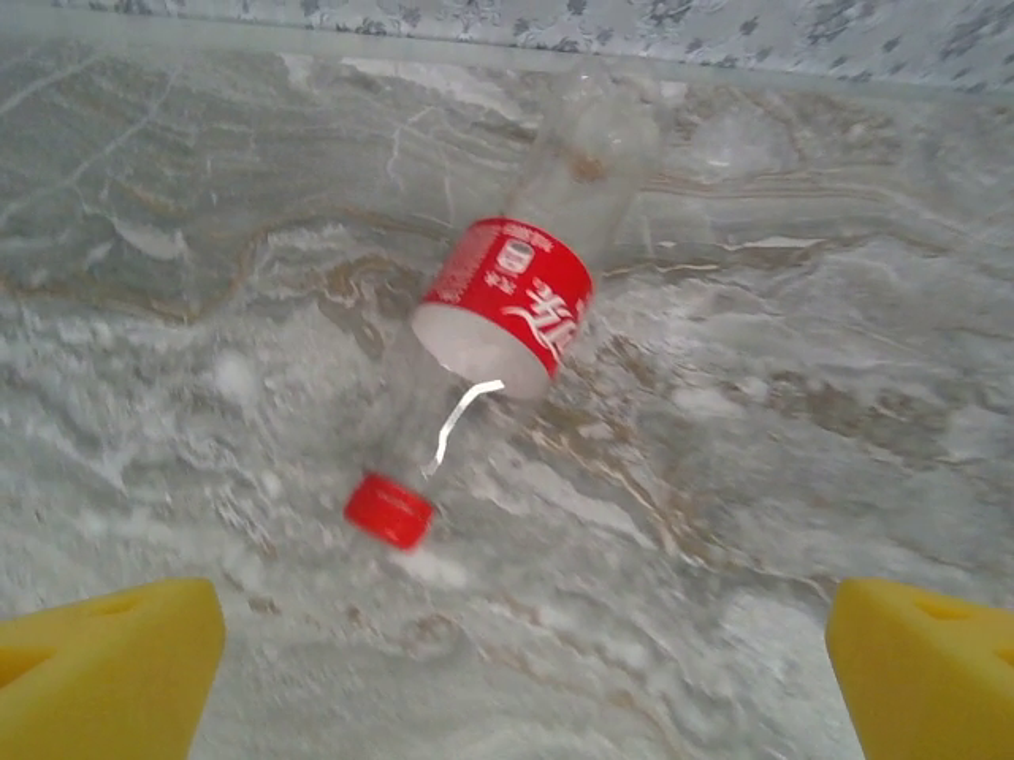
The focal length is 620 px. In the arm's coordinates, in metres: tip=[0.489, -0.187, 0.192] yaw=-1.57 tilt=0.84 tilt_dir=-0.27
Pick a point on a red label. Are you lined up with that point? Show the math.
Red label: pixel (509, 273)
Where the gripper would land if lowered vertically: (403, 611)
Gap right in the picture ≈ 0.025 m
Gap up in the picture ≈ 0.118 m
Picture right, in the arm's axes = (cos(yaw), sin(yaw)) = (cos(-1.57), sin(-1.57)) = (0.001, -1.000)
Picture up, in the arm's axes = (-sin(yaw), cos(yaw)) = (1.000, 0.001)
Move = gap right × picture right + gap up × picture up = 0.025 × (0.001, -1.000) + 0.118 × (1.000, 0.001) = (0.118, -0.025) m
Goal = tip + move = (0.489, -0.187) + (0.118, -0.025) = (0.607, -0.212) m
Length of the move = √(0.118² + (-0.025)²) = 0.121 m
Lined up (within 0.02 m)? 0.121 ≥ 0.02, so no
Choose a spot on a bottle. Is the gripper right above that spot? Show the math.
Bottle: pixel (477, 355)
Where the gripper would land if lowered vertically: (403, 611)
Gap right in the picture ≈ 0.017 m
Gap up in the picture ≈ 0.088 m
Picture right, in the arm's axes = (cos(yaw), sin(yaw)) = (cos(-1.57), sin(-1.57)) = (0.001, -1.000)
Picture up, in the arm's axes = (-sin(yaw), cos(yaw)) = (1.000, 0.001)
Move = gap right × picture right + gap up × picture up = 0.017 × (0.001, -1.000) + 0.088 × (1.000, 0.001) = (0.088, -0.017) m
Goal = tip + move = (0.489, -0.187) + (0.088, -0.017) = (0.577, -0.204) m
Length of the move = √(0.088² + (-0.017)²) = 0.090 m
Lined up (within 0.02 m)? 0.090 ≥ 0.02, so no
